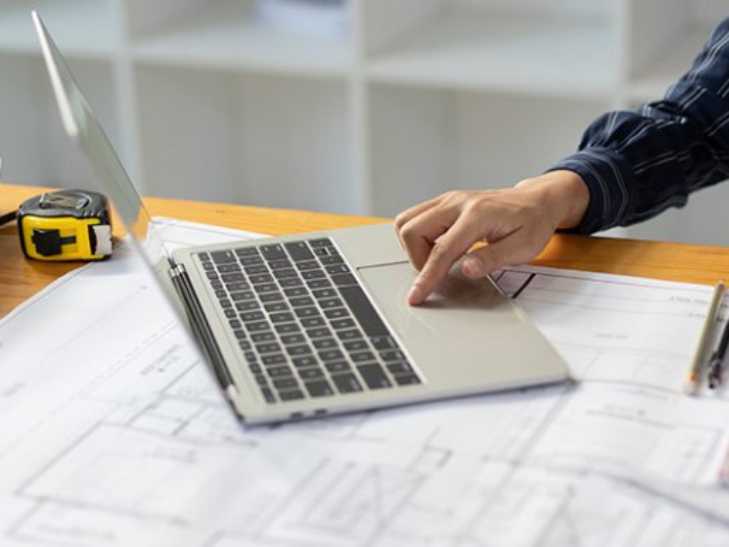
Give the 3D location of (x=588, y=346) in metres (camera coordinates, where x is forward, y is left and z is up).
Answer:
(1.06, -0.17, -0.06)

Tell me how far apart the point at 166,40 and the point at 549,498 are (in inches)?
71.0

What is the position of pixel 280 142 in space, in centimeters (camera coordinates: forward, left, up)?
(283, 17, 27)

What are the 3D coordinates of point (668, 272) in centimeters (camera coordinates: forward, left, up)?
(120, -26, 0)

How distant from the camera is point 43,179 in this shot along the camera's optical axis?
3023mm

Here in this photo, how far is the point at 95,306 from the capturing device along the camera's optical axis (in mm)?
1180

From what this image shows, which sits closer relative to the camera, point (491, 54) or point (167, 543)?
point (167, 543)

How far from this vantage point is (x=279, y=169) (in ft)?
9.37

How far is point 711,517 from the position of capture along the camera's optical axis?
830mm

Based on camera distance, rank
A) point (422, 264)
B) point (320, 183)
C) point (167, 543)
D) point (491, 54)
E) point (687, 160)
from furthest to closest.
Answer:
1. point (320, 183)
2. point (491, 54)
3. point (687, 160)
4. point (422, 264)
5. point (167, 543)

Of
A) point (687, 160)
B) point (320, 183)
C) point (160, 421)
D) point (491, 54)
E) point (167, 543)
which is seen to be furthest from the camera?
point (320, 183)

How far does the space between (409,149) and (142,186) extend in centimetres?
52

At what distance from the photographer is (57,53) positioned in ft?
3.78

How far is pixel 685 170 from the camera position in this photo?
147 centimetres

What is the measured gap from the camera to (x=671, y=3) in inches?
88.5

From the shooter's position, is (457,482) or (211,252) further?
(211,252)

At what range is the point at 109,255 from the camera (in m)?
1.28

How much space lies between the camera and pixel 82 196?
4.35 ft

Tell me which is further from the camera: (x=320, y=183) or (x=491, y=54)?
(x=320, y=183)

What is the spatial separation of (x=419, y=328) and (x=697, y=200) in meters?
1.57

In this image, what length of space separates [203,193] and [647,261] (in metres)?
1.67

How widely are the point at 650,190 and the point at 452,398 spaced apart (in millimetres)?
533

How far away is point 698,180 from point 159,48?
126 cm
